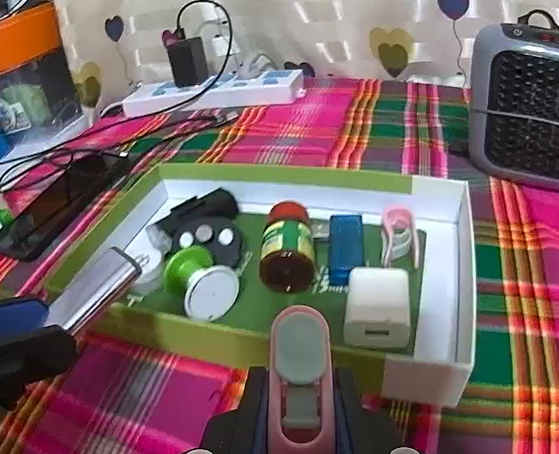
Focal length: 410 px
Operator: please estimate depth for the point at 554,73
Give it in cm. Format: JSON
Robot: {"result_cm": 23.8}
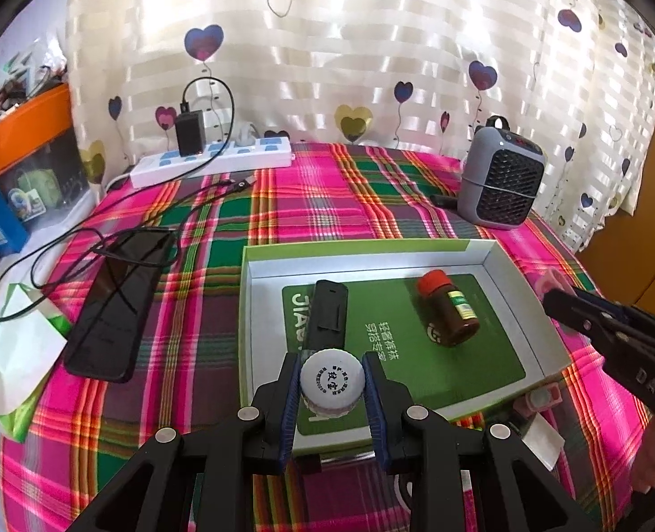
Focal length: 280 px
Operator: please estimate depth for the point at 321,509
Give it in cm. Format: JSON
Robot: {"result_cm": 10.7}
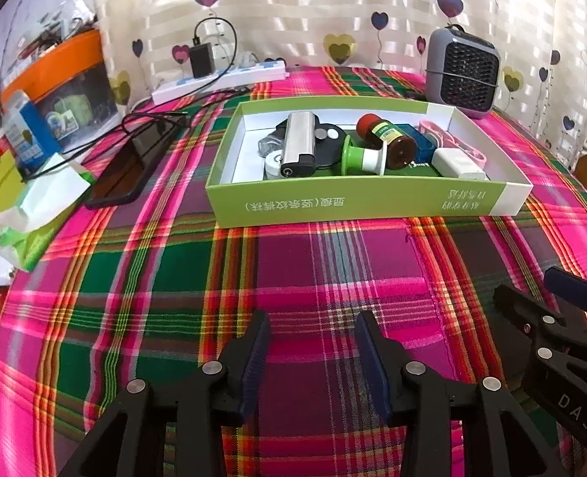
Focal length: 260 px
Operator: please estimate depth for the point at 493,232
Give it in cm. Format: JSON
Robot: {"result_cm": 15.4}
